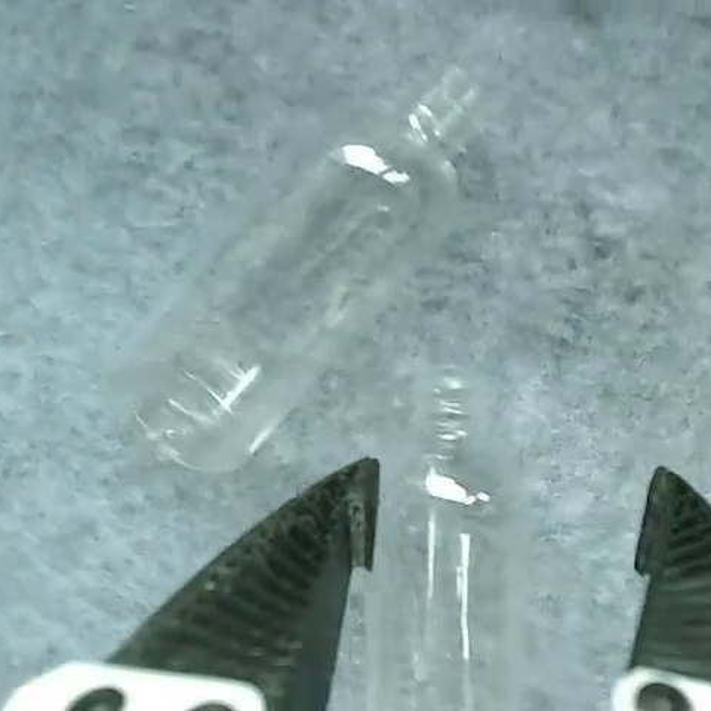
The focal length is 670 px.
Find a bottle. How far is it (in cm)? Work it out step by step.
Pixel: (231, 359)
Edges: (150, 450), (473, 87)
Size in pixels = sqrt((473 - 150)**2 + (450 - 87)**2) = 486 px
Real size ~ 13.8 cm
Depth = focal length * real size / size in pixels = 670 * 13.8 / 486 = 19.0 cm
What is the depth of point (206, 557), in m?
0.203
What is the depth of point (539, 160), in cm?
17.1
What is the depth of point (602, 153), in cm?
16.9
